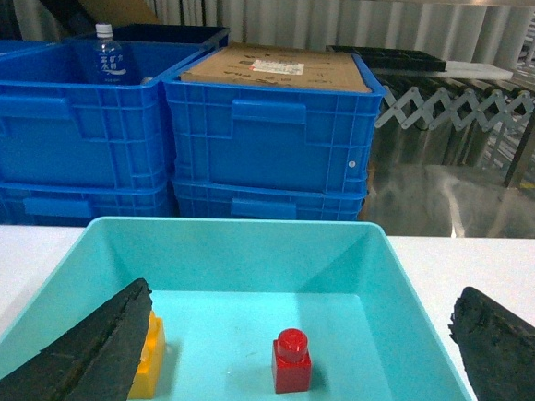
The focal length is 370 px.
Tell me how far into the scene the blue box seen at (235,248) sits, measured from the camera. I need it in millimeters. 415
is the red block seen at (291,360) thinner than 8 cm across yep
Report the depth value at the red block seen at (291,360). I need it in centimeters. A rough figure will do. 31
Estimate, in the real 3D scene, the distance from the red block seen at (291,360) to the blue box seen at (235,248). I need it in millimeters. 144
